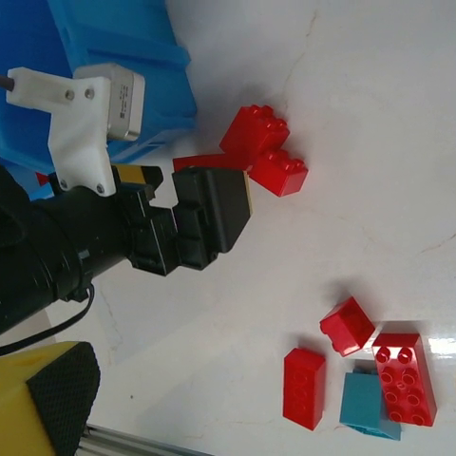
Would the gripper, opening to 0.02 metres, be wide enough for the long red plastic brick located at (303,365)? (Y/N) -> N
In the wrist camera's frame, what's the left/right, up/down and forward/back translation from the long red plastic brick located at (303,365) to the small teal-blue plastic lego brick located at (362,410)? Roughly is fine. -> right: 0.04 metres; down: 0.02 metres; back: 0.03 metres
